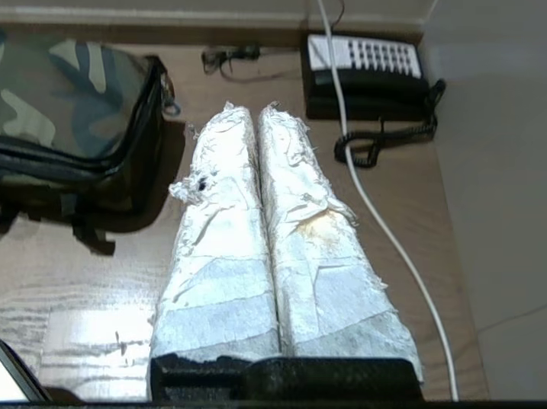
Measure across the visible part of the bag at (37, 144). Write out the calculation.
Real size: about 26.8 cm
Edge pixels: (25, 211), (58, 38)
Size in the image = sqrt((58 - 25)^2 + (211 - 38)^2) = 176 px
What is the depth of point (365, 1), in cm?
85.8
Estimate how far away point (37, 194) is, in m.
0.696
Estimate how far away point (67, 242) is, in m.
0.754
